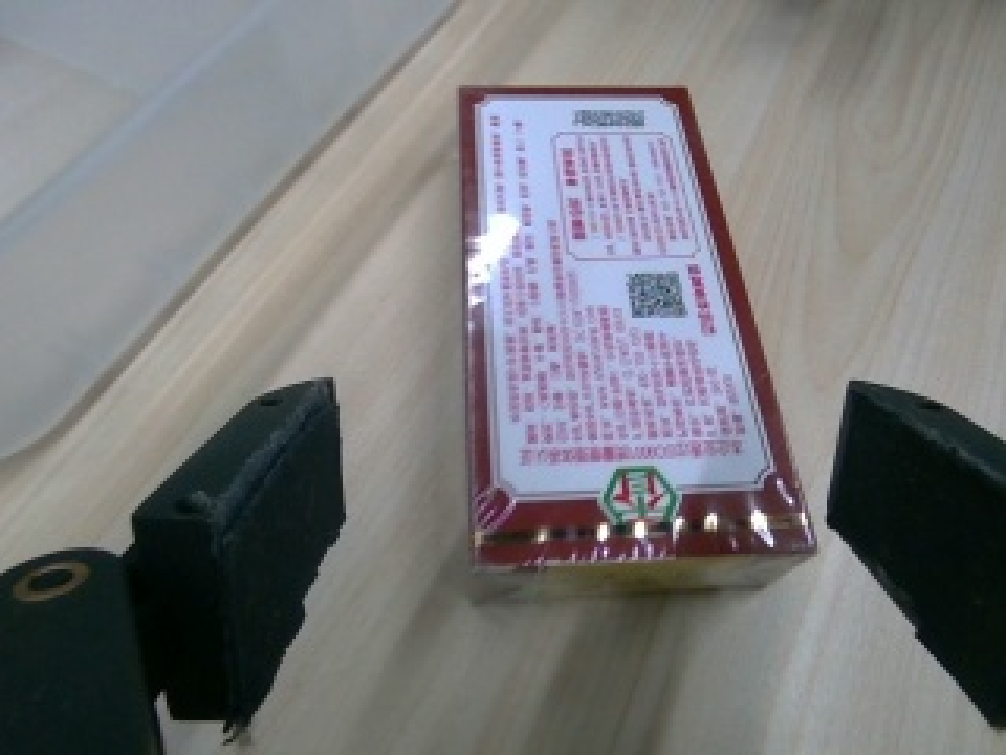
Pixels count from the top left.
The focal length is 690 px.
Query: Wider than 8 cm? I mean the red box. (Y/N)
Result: N
